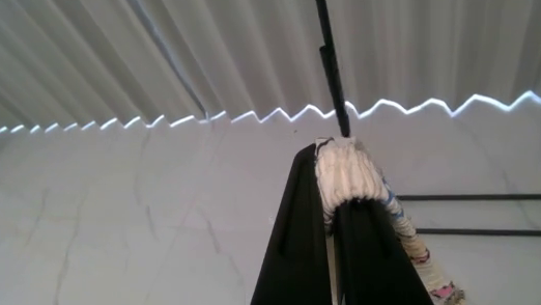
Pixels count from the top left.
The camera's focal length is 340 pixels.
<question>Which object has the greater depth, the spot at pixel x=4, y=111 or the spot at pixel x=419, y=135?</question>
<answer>The spot at pixel x=4, y=111 is more distant.</answer>
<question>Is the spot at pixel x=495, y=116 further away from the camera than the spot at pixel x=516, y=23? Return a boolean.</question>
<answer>True</answer>
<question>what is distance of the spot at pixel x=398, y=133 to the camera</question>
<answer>I'd estimate 149 centimeters.</answer>
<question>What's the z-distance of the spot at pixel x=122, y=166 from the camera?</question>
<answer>Roughly 193 centimeters.</answer>
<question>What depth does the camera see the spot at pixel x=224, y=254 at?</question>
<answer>137 centimeters from the camera.</answer>
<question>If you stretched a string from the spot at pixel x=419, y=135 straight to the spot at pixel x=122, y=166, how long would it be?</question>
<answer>Approximately 157 centimeters.</answer>
